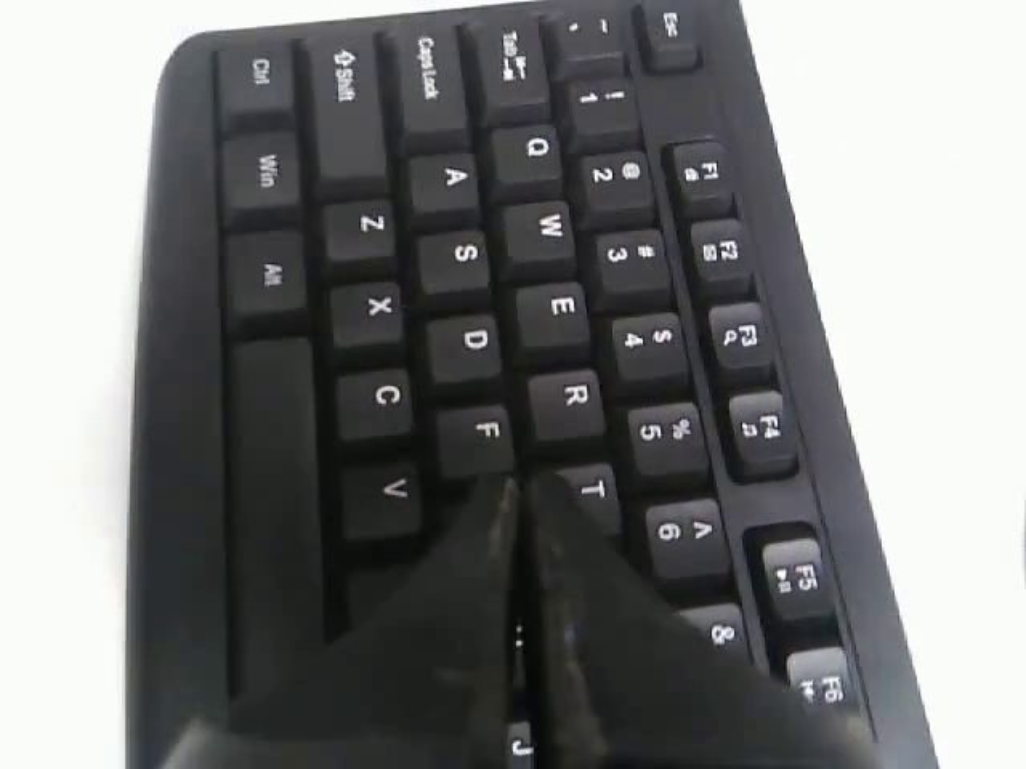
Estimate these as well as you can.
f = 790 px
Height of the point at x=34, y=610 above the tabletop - 0 inches.
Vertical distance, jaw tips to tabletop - 2 inches.
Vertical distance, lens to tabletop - 7 inches.
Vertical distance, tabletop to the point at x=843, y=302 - 0 inches.
